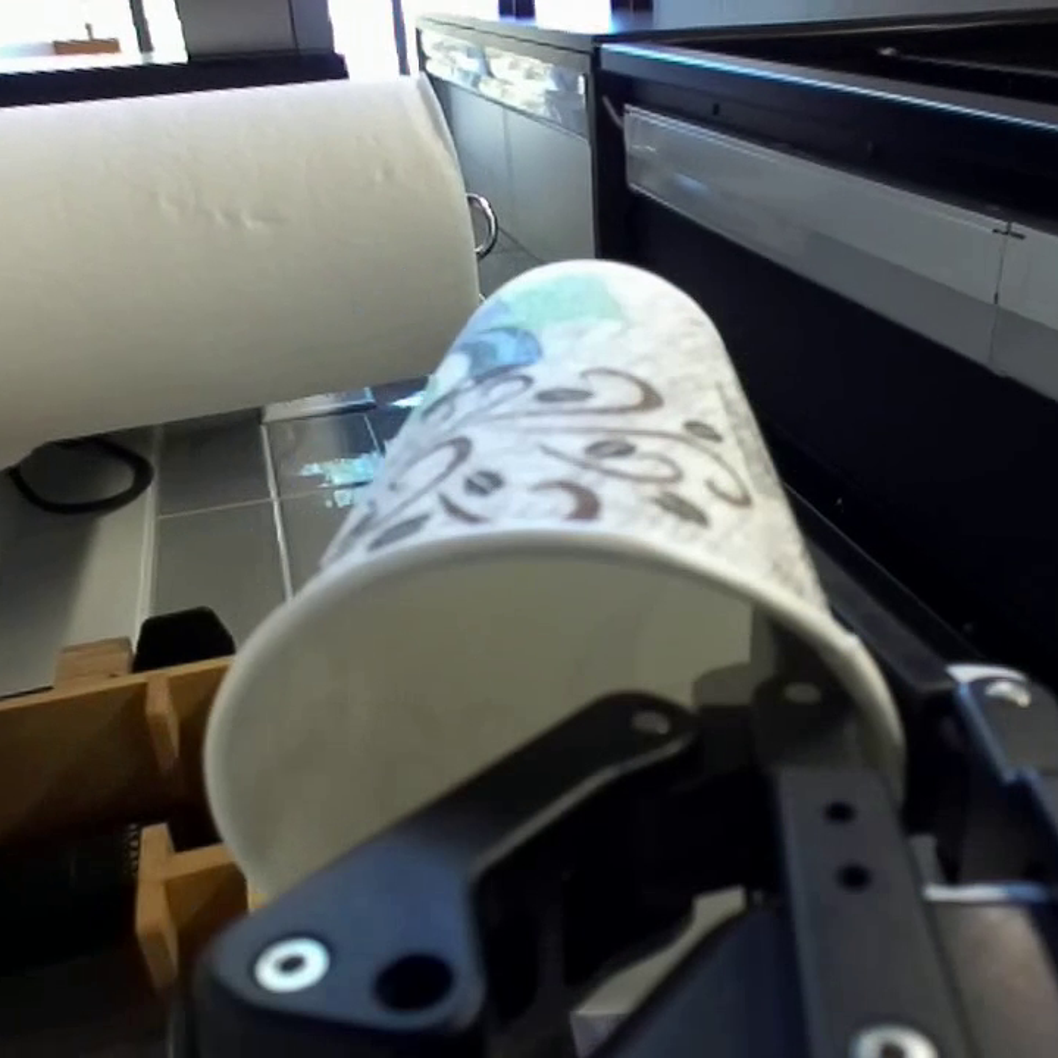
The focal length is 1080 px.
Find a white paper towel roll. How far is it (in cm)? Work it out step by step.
Position in the image: (75, 269)
Edges: (106, 102), (140, 425)
Span in pixels = √((140 - 106)² + (425 - 102)²) = 325 px
Physical span ≈ 14.2 cm
Depth = focal length · physical span / span in pixels = 1080 · 14.2 / 325 = 47.2 cm
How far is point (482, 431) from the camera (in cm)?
14.6
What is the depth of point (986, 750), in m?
0.11
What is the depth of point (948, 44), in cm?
109.5
